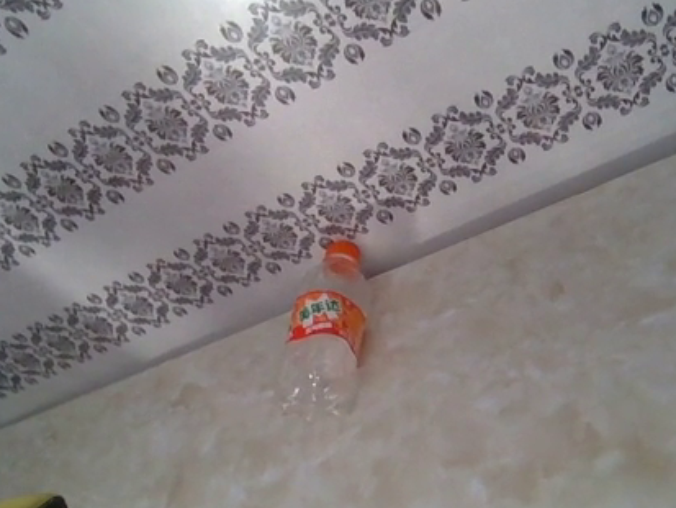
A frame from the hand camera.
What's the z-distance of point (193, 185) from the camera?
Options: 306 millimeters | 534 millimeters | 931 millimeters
534 millimeters
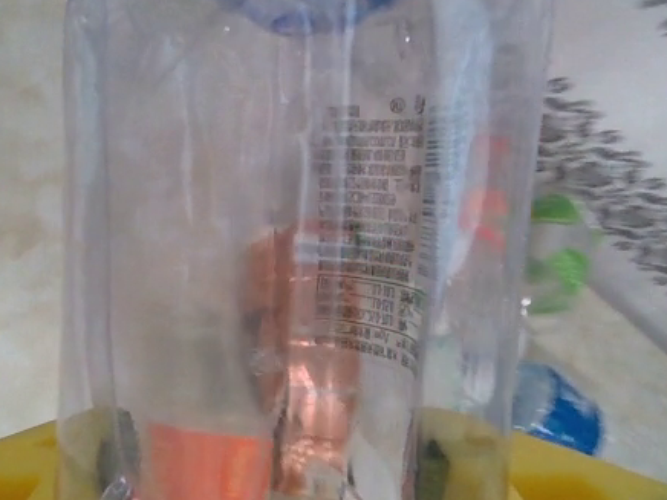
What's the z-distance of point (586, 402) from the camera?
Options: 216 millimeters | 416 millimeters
416 millimeters
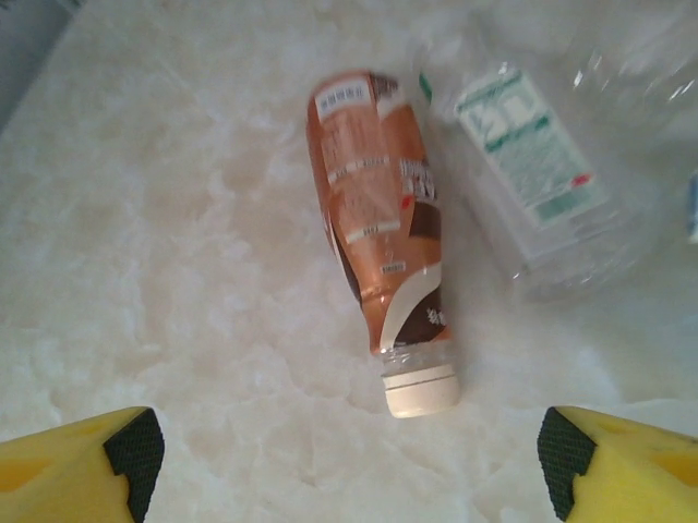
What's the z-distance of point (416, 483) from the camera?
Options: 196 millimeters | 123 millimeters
196 millimeters
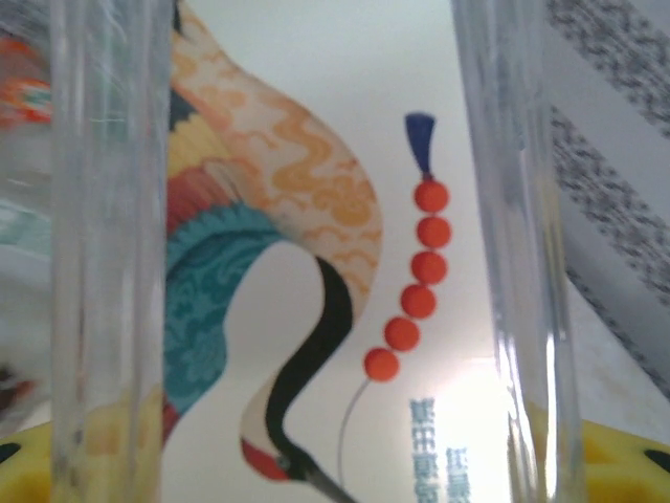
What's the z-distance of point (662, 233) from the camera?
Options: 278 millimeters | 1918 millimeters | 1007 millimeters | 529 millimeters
529 millimeters
